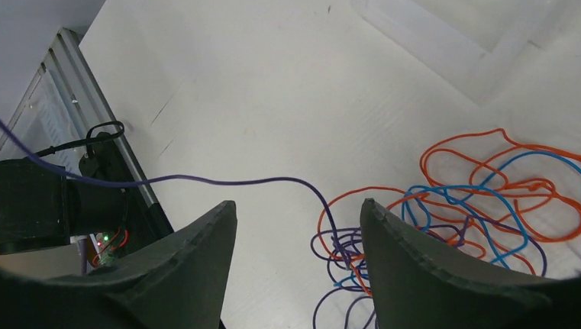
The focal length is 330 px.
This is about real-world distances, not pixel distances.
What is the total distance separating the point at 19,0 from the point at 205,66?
12.56 inches

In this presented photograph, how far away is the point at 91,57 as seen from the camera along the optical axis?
1.522 ft

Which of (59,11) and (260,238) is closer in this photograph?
(260,238)

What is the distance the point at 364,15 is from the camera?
26.8 centimetres

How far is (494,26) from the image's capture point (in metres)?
0.22

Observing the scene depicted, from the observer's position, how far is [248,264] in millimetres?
309

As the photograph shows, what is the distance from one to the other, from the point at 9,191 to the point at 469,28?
406 mm

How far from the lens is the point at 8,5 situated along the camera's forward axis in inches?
17.82

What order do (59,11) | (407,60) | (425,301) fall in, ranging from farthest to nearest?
1. (59,11)
2. (407,60)
3. (425,301)

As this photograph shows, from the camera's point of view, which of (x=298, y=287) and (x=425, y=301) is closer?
(x=425, y=301)

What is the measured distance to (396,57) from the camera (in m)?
0.25

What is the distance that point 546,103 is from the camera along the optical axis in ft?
0.67

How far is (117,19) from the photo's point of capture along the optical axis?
441mm

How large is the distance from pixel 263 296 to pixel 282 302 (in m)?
0.02

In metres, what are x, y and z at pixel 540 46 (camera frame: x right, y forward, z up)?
(0.161, 0.206, 0.076)

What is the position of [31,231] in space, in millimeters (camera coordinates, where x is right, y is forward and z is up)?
(-235, 300, -61)

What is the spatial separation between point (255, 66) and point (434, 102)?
0.558ft

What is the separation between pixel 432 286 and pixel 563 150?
19.4 cm

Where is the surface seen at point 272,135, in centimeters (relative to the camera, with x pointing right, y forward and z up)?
(-1.8, 30.5, 2.7)

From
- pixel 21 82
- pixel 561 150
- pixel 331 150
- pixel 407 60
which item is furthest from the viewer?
pixel 21 82

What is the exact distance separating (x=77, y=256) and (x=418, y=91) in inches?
17.17

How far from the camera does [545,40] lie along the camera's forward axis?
205 mm

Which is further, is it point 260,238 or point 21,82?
point 21,82
